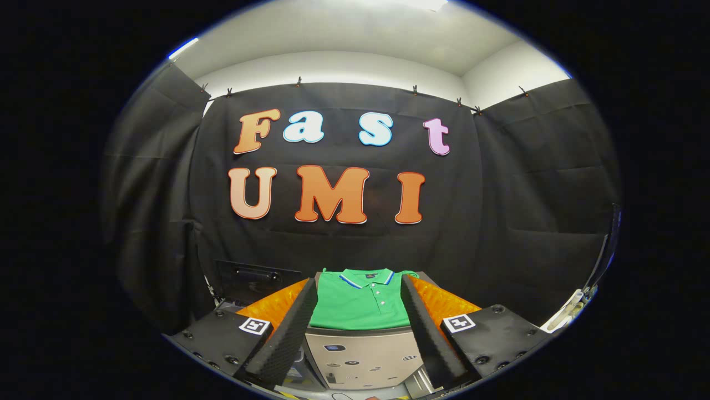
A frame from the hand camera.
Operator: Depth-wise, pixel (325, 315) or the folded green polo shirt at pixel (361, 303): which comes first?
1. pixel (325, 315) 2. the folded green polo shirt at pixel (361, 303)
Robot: 1. pixel (325, 315)
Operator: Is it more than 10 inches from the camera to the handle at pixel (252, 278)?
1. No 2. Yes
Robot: 2. Yes
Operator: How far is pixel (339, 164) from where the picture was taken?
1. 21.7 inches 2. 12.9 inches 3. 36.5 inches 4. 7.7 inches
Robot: 3. 36.5 inches
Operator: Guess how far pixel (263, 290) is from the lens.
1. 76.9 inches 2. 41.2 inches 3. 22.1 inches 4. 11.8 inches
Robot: 3. 22.1 inches
